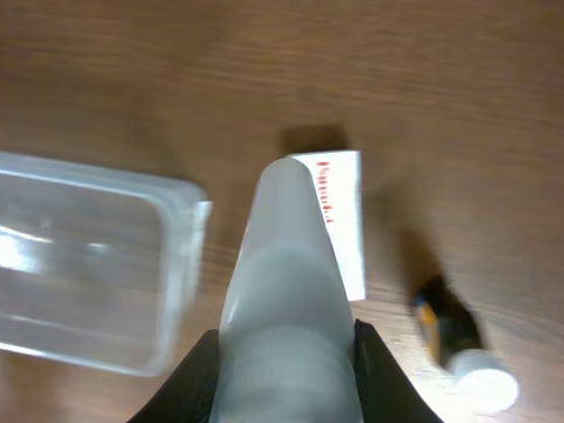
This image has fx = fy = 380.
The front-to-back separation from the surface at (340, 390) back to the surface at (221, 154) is 25.4cm.
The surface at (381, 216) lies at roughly 32.1cm from the camera.
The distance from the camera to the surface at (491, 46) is 28.9cm.
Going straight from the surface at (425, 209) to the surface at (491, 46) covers 13.2cm.
